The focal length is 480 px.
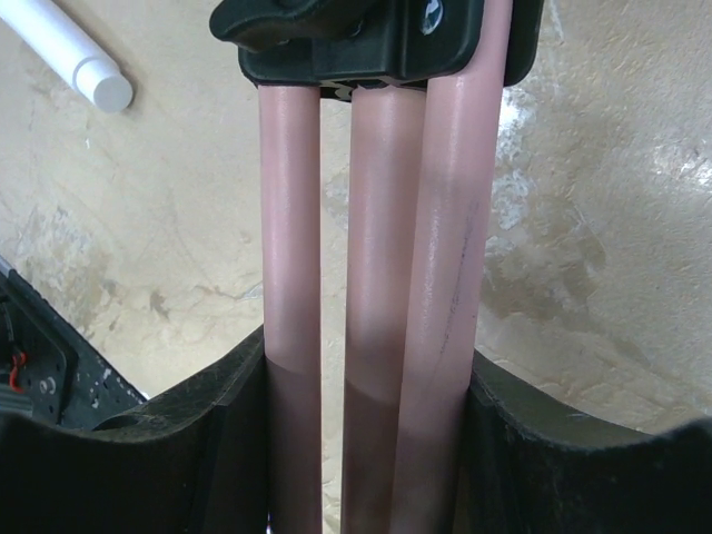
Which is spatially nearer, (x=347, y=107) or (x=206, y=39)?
(x=347, y=107)

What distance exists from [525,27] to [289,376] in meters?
0.082

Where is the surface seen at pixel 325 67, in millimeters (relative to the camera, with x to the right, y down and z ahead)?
(-6, -37, 90)

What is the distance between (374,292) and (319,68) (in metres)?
0.045

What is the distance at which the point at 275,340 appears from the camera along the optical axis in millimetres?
105

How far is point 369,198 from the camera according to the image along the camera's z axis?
9.8 cm

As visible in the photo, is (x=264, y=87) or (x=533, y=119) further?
(x=533, y=119)

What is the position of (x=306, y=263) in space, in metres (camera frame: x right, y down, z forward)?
(-0.010, -0.001, 0.103)

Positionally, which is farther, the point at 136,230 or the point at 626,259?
the point at 136,230

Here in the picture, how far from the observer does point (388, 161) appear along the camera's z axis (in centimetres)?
9.5

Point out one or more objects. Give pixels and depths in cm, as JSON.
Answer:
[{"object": "white microphone", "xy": [66, 49], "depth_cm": 30.1}]

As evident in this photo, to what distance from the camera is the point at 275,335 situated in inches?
4.15

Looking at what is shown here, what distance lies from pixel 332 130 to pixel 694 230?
151 millimetres

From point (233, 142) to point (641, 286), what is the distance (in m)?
0.208

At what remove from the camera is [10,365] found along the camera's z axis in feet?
1.347

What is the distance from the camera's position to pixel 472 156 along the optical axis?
0.084 metres

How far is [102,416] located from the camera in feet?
1.182

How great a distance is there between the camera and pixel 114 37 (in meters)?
0.321
